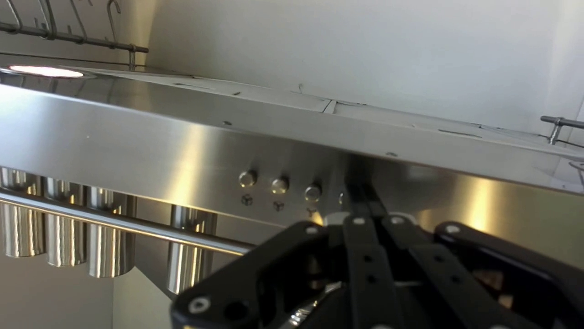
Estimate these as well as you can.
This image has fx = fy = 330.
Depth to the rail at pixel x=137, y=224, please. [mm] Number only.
215

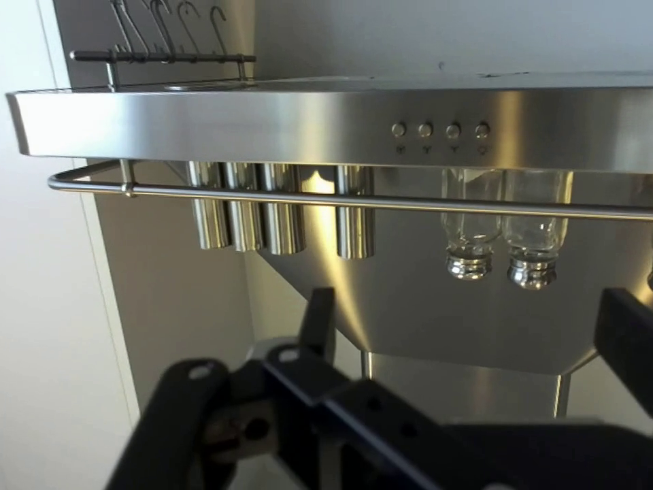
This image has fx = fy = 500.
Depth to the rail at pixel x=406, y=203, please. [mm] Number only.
348

